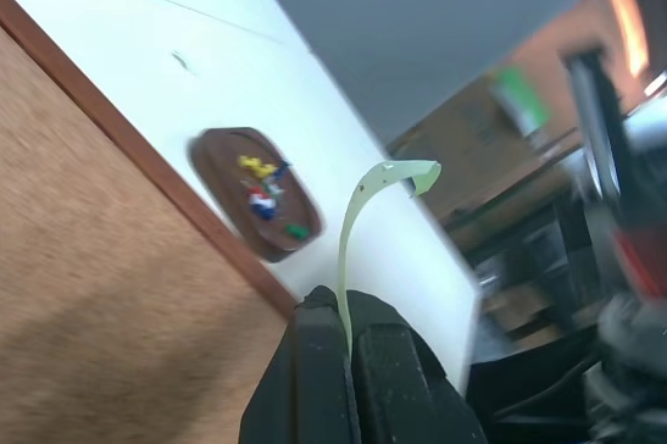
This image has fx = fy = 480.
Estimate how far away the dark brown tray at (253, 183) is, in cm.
29.8
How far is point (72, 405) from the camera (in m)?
0.13
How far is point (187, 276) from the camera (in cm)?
20.1
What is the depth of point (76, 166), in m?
0.19
